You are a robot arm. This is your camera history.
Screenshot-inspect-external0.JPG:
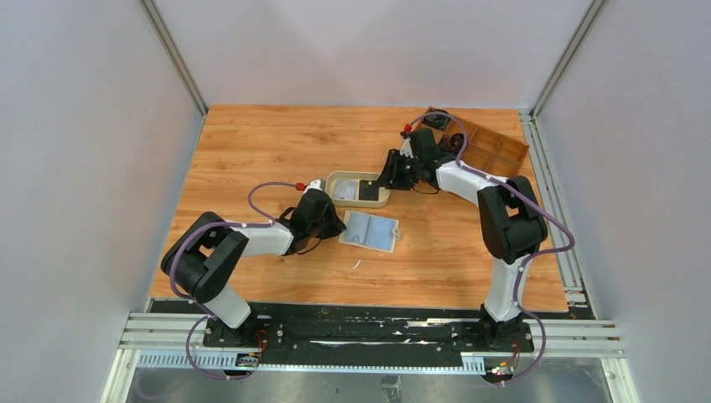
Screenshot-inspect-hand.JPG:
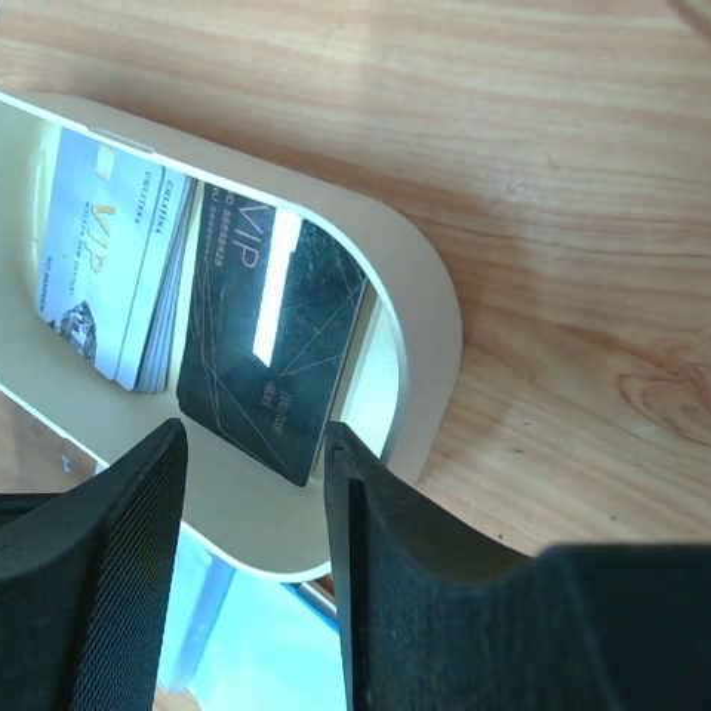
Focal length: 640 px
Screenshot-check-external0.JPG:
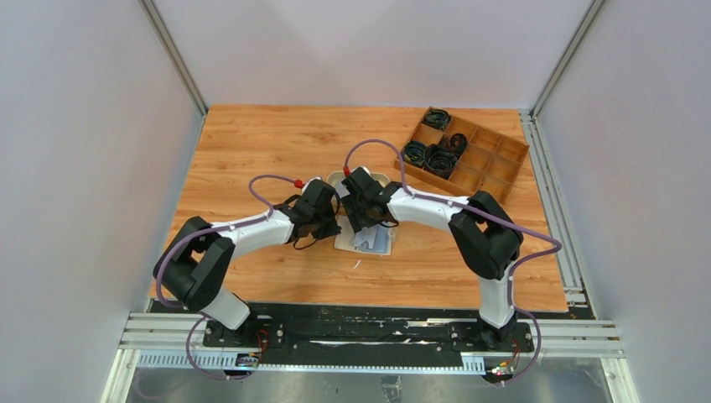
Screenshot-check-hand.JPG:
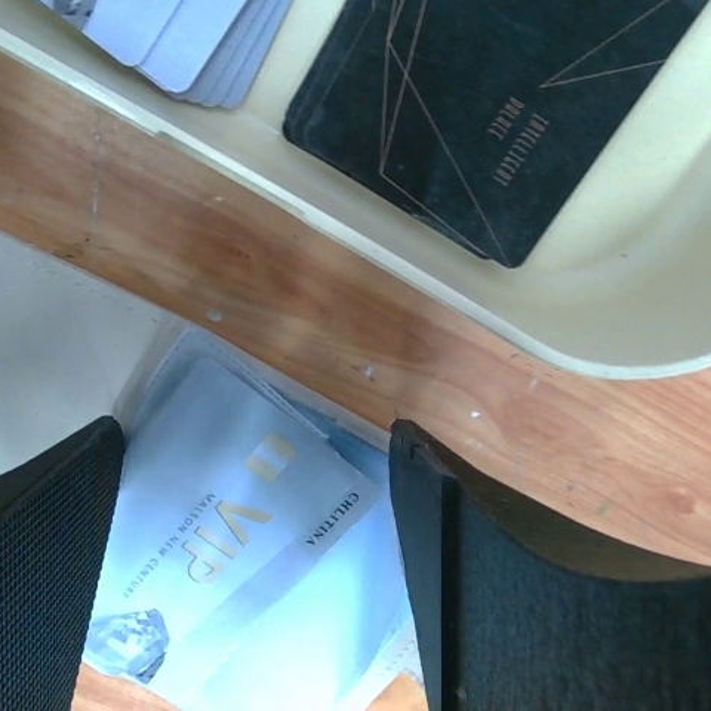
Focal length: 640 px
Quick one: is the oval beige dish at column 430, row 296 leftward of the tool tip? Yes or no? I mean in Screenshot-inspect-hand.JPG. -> no
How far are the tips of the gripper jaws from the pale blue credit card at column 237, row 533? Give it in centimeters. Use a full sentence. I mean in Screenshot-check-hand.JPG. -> Measured from the fingertips, the pale blue credit card at column 237, row 533 is 2.6 cm away.
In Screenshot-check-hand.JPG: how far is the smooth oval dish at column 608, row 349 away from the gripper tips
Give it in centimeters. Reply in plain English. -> Distance from the fingertips to the smooth oval dish at column 608, row 349: 7.6 cm.
